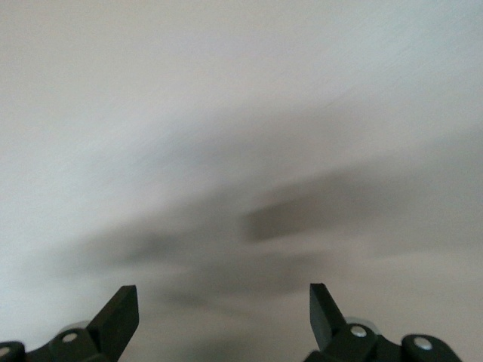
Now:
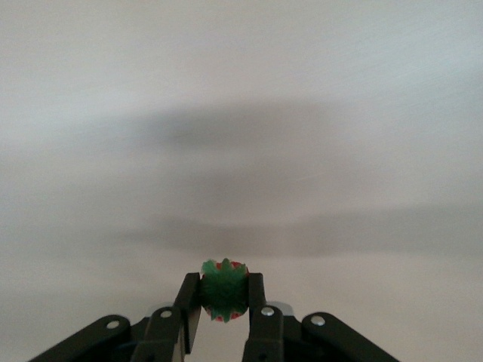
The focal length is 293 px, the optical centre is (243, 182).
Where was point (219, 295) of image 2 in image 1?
moved
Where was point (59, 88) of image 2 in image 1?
[177, 84]
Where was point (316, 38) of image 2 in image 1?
out of view
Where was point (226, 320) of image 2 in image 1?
moved
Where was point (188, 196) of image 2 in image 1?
[379, 176]
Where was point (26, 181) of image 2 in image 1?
[152, 214]
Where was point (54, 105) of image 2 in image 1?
[173, 109]
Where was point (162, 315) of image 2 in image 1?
on the gripper
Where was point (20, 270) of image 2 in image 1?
[162, 321]
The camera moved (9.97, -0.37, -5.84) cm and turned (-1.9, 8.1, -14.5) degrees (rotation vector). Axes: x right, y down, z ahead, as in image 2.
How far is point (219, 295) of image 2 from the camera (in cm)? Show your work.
In image 1: it moved, so can't triangulate
Estimated depth ≈ 14.9 cm
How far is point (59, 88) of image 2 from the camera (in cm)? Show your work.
In image 1: (177, 84)
Lens distortion: small
Without the rotation = (177, 84) rotated by (1.9, -8.1, 14.5) degrees = (161, 50)
Disparity in x = 161 - 59 = 102 px
Pixels from centre = 161 - 243 = -82 px
Depth = (focal length · move right - pixels from centre · move ahead) / disparity = (293 · 9.97 - (-82) · (-5.84)) / 102 = (2921.21 - 478.88) / 102 = 2442.33 / 102 = 23.9 cm
